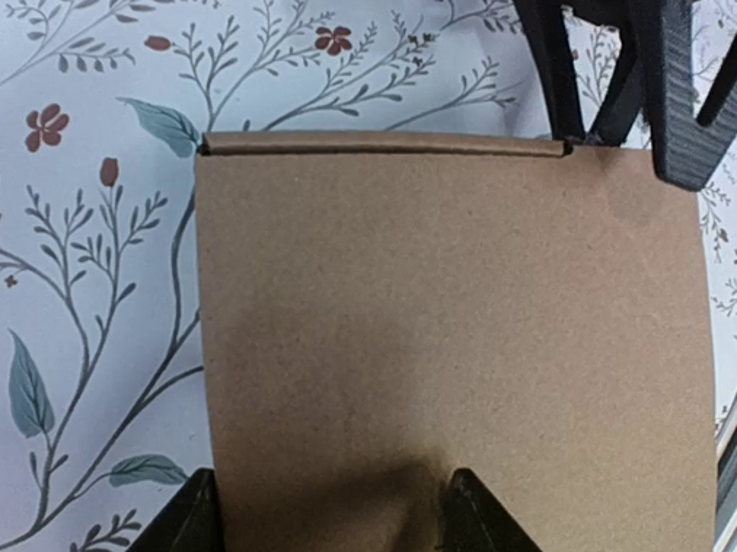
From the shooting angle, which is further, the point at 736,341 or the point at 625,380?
the point at 736,341

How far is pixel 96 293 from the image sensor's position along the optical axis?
13.1 cm

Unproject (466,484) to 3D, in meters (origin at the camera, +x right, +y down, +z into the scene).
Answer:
(0.019, 0.040, 0.089)

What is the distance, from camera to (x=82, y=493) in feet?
0.397

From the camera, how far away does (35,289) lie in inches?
4.94

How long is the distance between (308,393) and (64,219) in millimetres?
97

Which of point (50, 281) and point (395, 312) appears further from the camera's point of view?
point (50, 281)

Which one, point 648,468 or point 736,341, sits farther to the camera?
point 736,341

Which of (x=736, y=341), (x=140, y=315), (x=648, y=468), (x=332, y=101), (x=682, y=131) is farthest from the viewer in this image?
(x=736, y=341)

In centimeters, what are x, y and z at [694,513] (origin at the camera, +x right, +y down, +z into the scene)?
(9.8, 7.2, 11.6)

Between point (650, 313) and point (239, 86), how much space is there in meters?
0.142

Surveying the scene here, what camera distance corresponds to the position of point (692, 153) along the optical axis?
94 millimetres

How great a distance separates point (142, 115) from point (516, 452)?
0.471 feet

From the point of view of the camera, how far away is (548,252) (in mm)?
112

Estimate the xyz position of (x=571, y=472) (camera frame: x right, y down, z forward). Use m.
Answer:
(0.049, 0.047, 0.106)

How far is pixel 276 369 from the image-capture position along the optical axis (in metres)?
0.092

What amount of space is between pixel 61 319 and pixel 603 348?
14.8cm

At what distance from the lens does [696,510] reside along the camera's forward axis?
117mm

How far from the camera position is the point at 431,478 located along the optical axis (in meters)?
0.097

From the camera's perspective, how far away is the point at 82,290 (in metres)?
0.130

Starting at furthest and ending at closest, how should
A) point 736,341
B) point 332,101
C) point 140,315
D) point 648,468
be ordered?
point 736,341, point 332,101, point 140,315, point 648,468

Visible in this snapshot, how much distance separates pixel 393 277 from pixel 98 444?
0.100m

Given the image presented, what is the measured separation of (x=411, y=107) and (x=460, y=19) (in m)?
0.051
